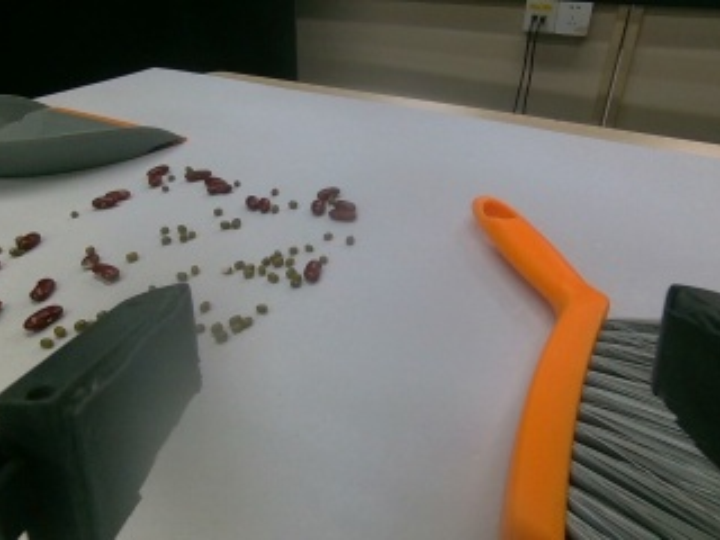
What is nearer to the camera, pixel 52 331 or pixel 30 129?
pixel 52 331

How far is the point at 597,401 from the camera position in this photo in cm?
16.6

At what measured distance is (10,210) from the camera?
0.314 metres

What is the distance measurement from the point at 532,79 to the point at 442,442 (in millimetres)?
1425

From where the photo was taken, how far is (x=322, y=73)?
166.1 cm

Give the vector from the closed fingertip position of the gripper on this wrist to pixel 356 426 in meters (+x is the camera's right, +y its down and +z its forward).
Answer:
(-0.014, 0.047, 0.056)

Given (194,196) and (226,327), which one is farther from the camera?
(194,196)

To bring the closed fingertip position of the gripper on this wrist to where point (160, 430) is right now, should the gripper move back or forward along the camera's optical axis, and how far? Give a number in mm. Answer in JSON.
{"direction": "back", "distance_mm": 33}

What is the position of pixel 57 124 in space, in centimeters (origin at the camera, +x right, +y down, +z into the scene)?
(-26.8, -12.9, 44.2)

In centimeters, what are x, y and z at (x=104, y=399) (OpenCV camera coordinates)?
(-3.3, 1.7, 6.4)

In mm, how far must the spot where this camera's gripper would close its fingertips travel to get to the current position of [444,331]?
99

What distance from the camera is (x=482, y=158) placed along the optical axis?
365 millimetres

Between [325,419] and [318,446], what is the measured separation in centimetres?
1.1

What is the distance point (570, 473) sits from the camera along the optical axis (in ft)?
0.469

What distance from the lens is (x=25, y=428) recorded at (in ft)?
0.192

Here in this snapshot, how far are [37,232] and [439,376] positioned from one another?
249 millimetres

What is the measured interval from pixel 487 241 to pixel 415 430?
13.2 centimetres

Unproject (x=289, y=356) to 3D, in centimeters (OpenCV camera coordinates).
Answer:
(-2.8, 3.5, 19.6)

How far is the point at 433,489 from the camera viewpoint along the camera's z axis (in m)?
0.147

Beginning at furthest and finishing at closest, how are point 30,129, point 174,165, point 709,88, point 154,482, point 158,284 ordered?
1. point 709,88
2. point 30,129
3. point 174,165
4. point 158,284
5. point 154,482

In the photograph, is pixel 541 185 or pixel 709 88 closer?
pixel 541 185

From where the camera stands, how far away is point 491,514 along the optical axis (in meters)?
0.140

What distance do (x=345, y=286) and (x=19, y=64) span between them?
1.107 metres

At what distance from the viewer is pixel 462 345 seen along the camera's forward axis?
0.199m

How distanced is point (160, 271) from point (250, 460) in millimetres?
128

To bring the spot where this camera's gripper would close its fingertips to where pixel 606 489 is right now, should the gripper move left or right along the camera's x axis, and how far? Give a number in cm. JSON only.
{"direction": "right", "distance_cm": 5.9}

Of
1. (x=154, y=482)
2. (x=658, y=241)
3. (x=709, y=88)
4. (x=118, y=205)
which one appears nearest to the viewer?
(x=154, y=482)
